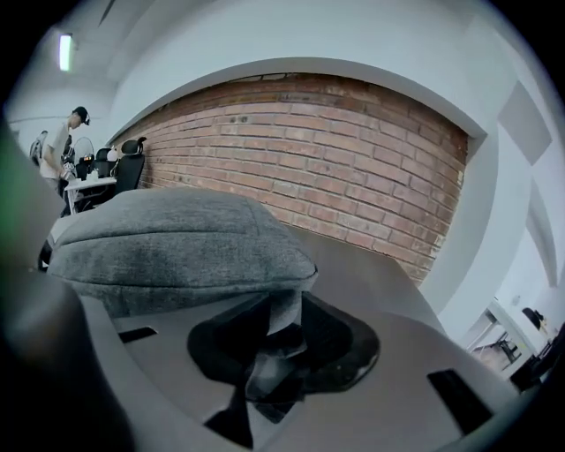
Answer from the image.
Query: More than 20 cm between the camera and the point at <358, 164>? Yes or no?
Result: yes
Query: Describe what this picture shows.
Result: A wide-angle view of an indoor workspace shows a grey fabric item on a grey surface in front of a brick wall, with a person standing by a white table on the left.
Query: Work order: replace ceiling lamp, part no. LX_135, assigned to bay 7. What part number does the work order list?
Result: The work order lists part number LX_135.
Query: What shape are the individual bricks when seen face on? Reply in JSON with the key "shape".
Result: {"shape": "rectangular"}
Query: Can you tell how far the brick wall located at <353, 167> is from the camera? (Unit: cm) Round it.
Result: 45
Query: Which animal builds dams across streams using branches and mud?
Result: The beaver
